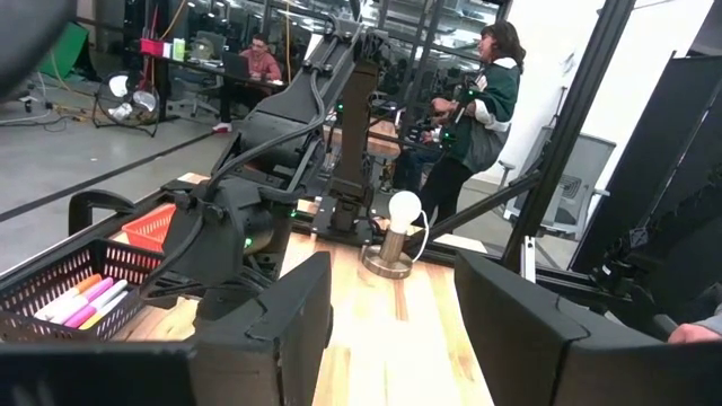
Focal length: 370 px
Depth estimate for the spot at pixel (x=679, y=138), please.
A: 2.12 m B: 7.07 m C: 3.87 m
A
What distance separates the spot at pixel (x=486, y=117) from the camera?
A: 6.45 m B: 1.98 m C: 11.65 m D: 3.57 m
B
please estimate depth for the spot at pixel (x=634, y=205)
A: 1.41 m B: 2.28 m
B
how much deeper in the frame is the spot at pixel (x=164, y=69) than the spot at pixel (x=60, y=152)
A: 0.90 m B: 0.49 m
A
If I'm looking through this camera, how far away is the spot at pixel (x=353, y=175)?
A: 1.25 m B: 0.68 m
B
